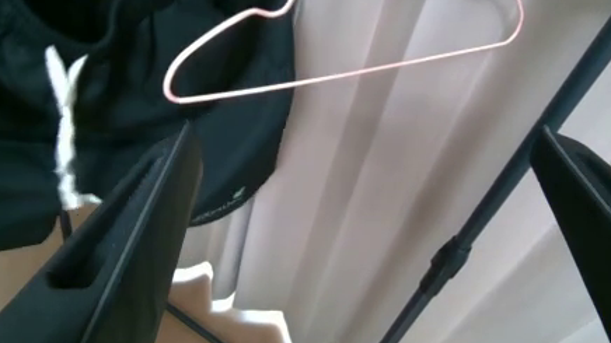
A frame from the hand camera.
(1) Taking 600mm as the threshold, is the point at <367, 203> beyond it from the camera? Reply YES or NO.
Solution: YES
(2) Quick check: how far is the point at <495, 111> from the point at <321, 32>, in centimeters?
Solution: Around 27.4cm.
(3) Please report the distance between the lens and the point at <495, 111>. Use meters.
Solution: That's 0.590m.
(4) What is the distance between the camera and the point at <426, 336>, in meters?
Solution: Looks like 0.960m.
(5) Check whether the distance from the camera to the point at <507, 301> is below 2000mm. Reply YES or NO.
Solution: YES
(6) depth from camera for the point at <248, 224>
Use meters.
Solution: Depth: 0.997m.
